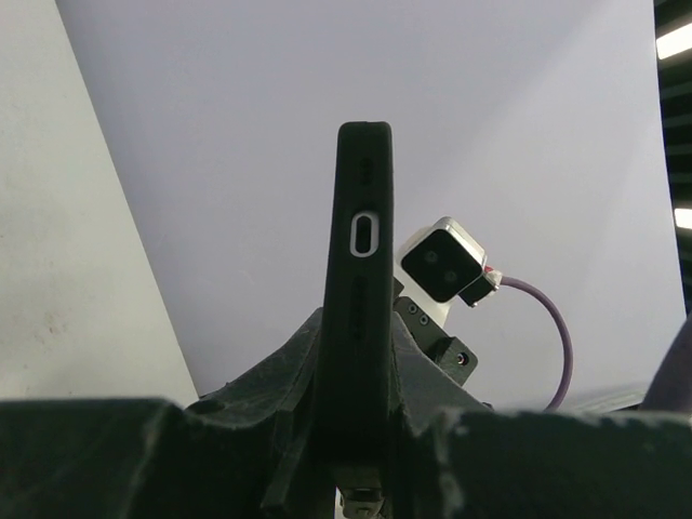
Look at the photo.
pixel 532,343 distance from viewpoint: 0.876 m
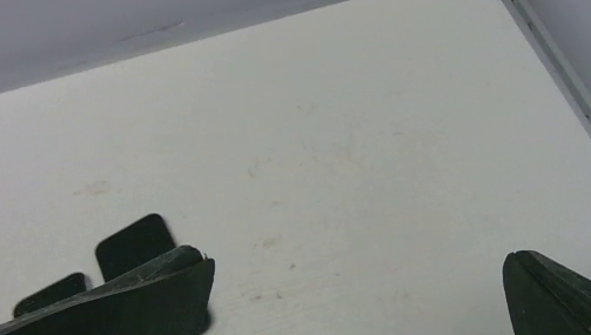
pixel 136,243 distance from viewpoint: 0.514 m
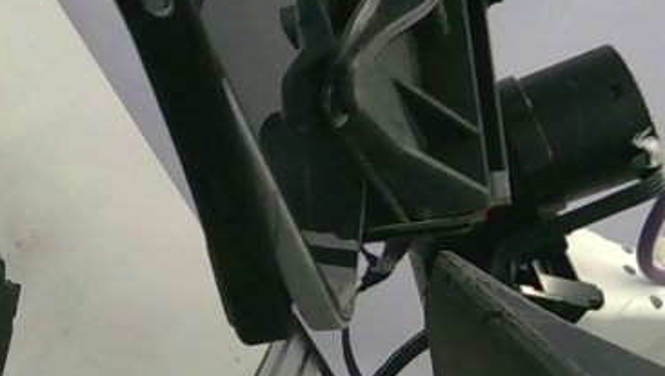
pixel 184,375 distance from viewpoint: 0.615 m
